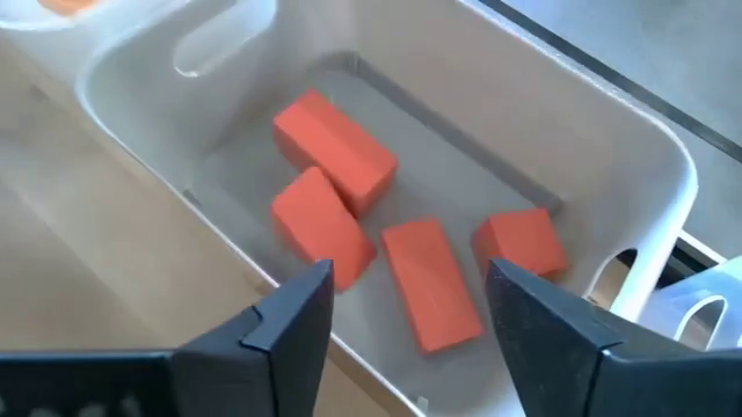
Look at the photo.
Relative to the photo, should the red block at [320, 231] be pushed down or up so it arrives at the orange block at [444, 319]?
down
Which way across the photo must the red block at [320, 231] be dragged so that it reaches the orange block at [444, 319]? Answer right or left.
right
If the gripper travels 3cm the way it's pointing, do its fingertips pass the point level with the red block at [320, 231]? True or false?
false
